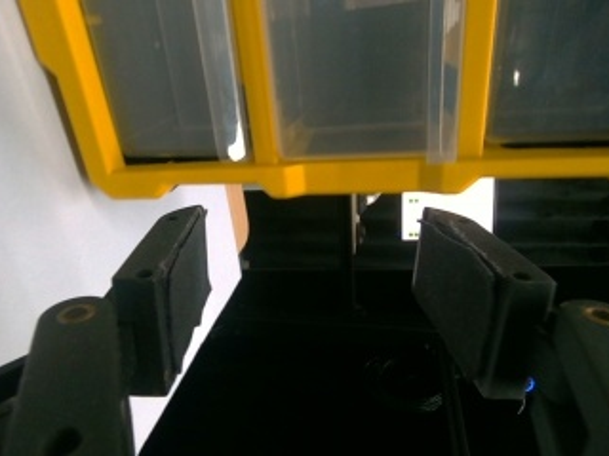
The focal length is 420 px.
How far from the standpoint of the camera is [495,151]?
0.189 metres

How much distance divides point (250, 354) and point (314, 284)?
31.5 centimetres

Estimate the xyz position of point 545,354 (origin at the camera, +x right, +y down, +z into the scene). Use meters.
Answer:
(0.041, 0.022, 0.073)

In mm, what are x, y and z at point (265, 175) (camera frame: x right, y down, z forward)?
(-20, -26, 204)

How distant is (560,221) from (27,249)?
82.73 inches

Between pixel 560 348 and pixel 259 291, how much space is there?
1.307 meters

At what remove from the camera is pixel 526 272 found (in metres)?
0.077

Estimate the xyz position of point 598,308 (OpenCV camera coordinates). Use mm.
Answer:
(48, 13, 71)

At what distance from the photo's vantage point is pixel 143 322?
72 mm

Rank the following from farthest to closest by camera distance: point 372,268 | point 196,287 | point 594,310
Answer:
1. point 372,268
2. point 196,287
3. point 594,310

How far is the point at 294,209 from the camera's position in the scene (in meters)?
1.968

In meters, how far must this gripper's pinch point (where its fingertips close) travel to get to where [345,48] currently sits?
0.107

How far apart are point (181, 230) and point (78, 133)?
0.166 m

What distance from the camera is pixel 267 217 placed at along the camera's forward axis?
2.000 meters

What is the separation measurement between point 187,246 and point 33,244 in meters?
0.163

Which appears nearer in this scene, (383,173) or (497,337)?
(497,337)

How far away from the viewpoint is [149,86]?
0.682 feet

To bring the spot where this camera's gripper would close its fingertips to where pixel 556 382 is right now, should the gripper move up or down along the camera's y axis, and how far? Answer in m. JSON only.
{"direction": "down", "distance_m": 0.019}

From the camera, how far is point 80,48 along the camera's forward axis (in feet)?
0.651

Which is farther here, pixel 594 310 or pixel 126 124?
pixel 126 124

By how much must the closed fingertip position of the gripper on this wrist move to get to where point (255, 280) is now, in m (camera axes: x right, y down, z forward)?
(-0.162, 0.164, 1.228)

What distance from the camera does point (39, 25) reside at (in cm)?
19.1

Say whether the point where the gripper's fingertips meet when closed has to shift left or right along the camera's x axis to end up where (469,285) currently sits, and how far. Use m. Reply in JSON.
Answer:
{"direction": "right", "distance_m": 0.031}

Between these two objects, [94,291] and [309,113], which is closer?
[309,113]

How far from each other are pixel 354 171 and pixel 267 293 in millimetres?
1184

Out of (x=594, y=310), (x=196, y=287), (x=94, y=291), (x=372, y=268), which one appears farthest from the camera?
(x=372, y=268)

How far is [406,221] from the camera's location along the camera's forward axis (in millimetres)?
1660
